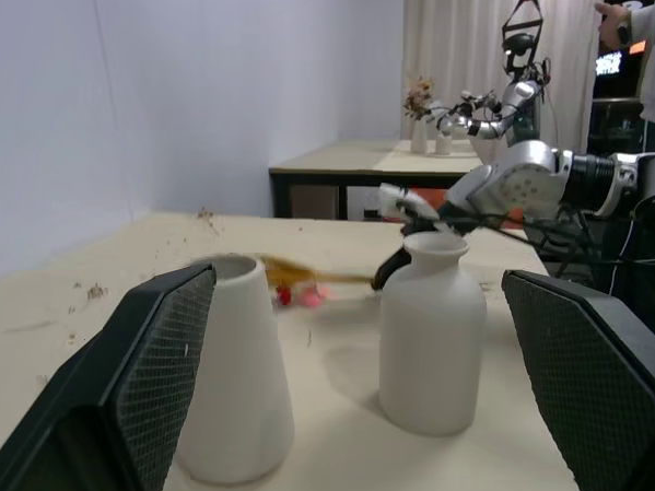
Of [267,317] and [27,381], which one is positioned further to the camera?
[27,381]

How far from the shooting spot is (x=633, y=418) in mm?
60

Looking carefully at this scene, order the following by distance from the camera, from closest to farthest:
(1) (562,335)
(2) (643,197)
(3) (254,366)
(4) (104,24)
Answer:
(1) (562,335) < (3) (254,366) < (2) (643,197) < (4) (104,24)

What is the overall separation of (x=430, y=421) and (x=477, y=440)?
3.6cm

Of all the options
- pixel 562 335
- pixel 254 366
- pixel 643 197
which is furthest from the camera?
pixel 643 197

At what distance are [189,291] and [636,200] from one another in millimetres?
409

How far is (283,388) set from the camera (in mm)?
288

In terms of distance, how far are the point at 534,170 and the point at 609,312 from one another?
0.351 meters

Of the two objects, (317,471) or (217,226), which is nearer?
(317,471)

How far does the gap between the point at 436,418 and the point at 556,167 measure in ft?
0.818

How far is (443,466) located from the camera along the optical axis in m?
0.279

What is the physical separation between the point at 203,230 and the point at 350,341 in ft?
1.563

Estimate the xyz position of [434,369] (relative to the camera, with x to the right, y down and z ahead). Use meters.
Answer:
(0.072, 0.083, 0.289)

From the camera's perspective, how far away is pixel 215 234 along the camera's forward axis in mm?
788

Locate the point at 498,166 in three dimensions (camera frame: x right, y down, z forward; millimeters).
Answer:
(166, -77, 420)

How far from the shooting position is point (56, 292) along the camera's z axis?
0.555 meters

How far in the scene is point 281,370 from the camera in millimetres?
286

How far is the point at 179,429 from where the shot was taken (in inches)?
3.06

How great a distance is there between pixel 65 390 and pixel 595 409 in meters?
0.079

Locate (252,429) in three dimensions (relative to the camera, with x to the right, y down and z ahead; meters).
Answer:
(-0.047, 0.115, 0.267)

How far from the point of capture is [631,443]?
60 mm

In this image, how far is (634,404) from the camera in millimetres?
60

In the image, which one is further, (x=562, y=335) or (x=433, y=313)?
(x=433, y=313)
